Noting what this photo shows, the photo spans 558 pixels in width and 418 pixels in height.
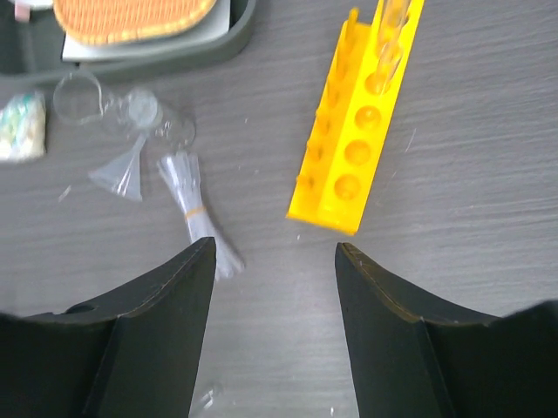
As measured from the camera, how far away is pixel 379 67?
29.4 cm

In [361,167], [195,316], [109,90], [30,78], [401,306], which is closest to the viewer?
[401,306]

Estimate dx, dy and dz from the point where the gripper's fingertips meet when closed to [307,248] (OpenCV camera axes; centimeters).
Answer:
(3.3, 2.7, 23.8)

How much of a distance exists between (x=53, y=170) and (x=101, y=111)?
3.99 inches

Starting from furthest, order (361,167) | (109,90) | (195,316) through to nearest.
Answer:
(109,90)
(361,167)
(195,316)

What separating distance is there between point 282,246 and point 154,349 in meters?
0.314

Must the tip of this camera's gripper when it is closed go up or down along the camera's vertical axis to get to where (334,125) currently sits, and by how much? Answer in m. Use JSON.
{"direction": "up", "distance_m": 0.100}

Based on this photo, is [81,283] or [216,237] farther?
[81,283]

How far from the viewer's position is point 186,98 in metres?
0.424

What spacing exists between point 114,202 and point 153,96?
161 millimetres

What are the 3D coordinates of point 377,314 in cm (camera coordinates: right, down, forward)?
(2.4, 2.7, 8.5)

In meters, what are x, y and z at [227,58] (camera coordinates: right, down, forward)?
(-0.065, -0.182, 0.413)

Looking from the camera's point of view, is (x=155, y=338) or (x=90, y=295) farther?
(x=90, y=295)

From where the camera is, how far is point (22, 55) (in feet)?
1.483

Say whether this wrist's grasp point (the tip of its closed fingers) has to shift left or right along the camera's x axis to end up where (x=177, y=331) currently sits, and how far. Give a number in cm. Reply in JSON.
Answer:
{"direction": "left", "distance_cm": 2.7}

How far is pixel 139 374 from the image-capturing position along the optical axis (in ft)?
0.235

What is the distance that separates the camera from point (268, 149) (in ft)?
1.322

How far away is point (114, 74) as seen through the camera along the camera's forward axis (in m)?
0.392

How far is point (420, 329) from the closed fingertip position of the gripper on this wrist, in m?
0.094

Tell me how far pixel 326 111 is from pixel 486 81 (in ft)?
0.583

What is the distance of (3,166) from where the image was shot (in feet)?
1.499

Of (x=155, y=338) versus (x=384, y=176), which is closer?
(x=155, y=338)

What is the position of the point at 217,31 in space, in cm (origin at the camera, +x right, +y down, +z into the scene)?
(-7.0, -19.7, 37.8)

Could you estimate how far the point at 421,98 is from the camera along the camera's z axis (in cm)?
38.0

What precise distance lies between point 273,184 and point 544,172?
0.290 meters

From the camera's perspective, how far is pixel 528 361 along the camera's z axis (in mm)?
38

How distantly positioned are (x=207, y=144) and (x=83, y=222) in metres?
0.189
